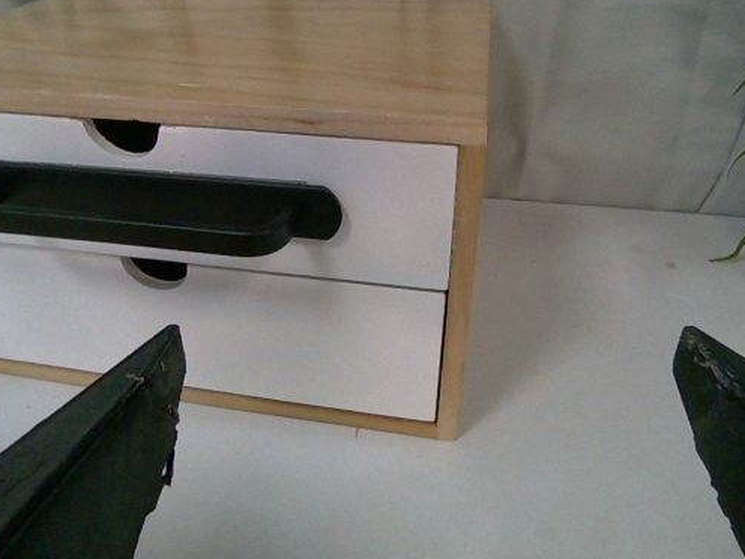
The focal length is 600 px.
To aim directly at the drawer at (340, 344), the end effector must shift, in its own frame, down.
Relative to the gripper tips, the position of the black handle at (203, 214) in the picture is higher.
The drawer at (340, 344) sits 9.5 inches from the gripper's fingertips.
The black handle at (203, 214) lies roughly 7.9 inches from the fingertips.
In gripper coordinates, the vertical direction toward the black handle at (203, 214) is down.
